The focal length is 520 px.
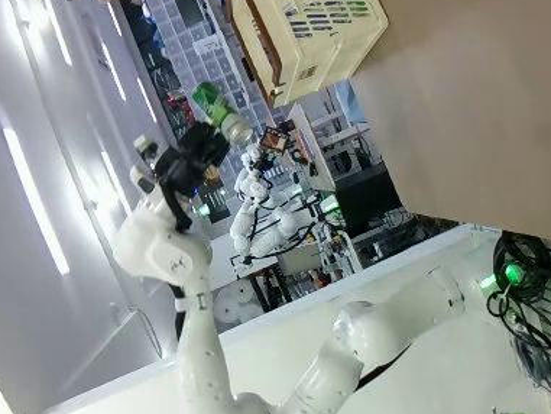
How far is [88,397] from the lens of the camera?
214.1 cm

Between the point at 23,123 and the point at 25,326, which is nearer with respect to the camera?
the point at 25,326

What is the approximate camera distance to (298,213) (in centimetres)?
328.1

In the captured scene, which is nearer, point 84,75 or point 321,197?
point 321,197

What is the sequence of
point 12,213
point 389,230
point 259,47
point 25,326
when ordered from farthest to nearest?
1. point 389,230
2. point 12,213
3. point 25,326
4. point 259,47

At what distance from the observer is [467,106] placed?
699 millimetres

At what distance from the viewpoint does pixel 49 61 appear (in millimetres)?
4384

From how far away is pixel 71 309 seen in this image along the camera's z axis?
10.267 ft

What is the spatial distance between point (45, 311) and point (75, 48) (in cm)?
347.5

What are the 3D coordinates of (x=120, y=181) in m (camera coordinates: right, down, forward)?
(-1.566, -0.277, 5.150)

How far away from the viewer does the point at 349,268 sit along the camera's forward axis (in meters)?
3.255

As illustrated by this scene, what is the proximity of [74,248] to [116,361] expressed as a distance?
0.854 m

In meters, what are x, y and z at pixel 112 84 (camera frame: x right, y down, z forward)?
(-1.978, -1.502, 6.037)

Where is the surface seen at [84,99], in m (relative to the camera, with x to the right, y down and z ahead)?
(-1.910, -1.105, 4.952)

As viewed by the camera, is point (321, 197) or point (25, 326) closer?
point (25, 326)

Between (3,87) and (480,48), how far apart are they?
3.611m

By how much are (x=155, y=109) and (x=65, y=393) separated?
5367 mm

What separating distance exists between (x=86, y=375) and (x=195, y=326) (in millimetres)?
2320

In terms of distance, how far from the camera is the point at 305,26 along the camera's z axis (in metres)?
0.836

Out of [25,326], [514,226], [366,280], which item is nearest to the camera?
[514,226]

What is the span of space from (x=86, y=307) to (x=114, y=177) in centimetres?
196.1

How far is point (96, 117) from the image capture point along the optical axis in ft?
16.879

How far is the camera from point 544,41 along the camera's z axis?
0.465 meters
